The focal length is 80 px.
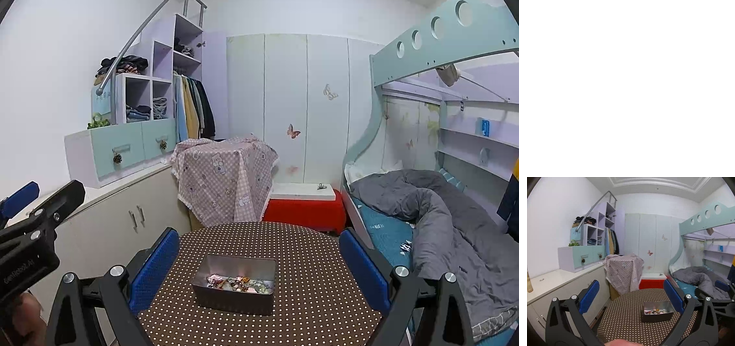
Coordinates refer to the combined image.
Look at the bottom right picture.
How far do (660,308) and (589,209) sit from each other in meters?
1.876

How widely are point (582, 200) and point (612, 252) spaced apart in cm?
123.6

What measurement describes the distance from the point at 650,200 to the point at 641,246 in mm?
1297

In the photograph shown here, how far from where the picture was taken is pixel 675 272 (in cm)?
152.4

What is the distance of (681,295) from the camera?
0.241 ft

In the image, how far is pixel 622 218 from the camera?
1776mm

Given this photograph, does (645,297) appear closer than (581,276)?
Yes

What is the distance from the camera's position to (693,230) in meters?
1.063

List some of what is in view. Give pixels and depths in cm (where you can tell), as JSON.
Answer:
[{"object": "red bench", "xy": [651, 282], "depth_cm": 159.3}, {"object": "metal tin", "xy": [658, 316], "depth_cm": 27.0}, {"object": "white cabinet", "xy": [559, 285]}, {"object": "grey duvet", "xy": [702, 278]}, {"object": "pink checked cloth", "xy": [624, 270], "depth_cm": 123.3}, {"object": "round brown polka-dot table", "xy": [624, 317], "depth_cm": 31.8}]

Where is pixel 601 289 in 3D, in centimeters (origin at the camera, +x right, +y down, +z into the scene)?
(-45.6, 49.0, 111.0)

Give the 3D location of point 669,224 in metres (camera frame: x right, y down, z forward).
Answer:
(0.944, -0.813, 1.706)

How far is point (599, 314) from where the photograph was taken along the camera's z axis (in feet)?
3.122

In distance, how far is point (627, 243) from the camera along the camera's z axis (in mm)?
1918

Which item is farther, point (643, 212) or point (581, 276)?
point (643, 212)

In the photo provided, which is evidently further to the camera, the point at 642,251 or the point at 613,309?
the point at 642,251

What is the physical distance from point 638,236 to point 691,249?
1.473 meters

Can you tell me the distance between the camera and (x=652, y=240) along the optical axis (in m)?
1.830

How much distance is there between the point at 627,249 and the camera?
193.9cm
